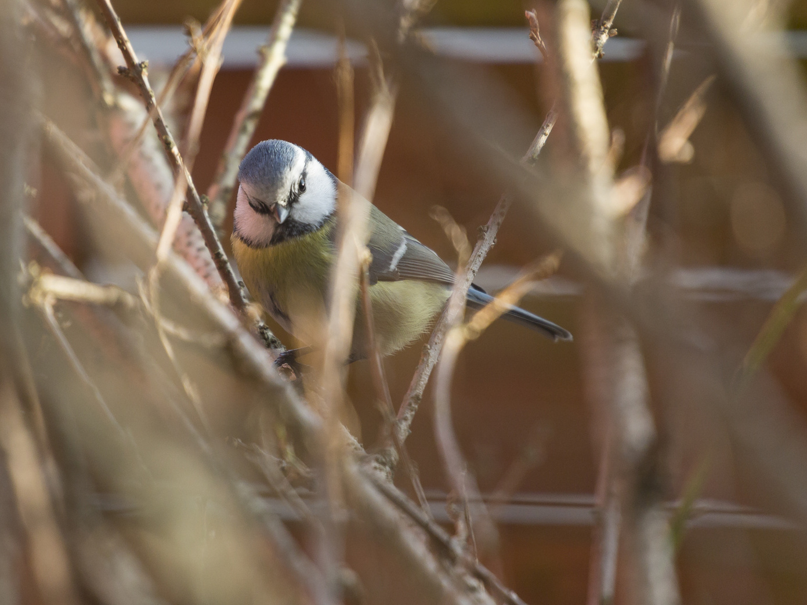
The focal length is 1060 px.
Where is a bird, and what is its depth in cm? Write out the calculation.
Position in the image: (311, 252)
Endpoints: (237, 198), (570, 339)
Span in the image = sqrt((570 - 237)**2 + (339 - 198)**2) = 362 px
True span ~ 10.0 cm
Distance = focal length * true span / span in the image = 1060 * 10.0 / 362 = 29.3 cm
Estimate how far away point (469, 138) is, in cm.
12.6
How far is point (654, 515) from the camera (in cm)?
13.1
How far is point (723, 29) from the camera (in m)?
0.126
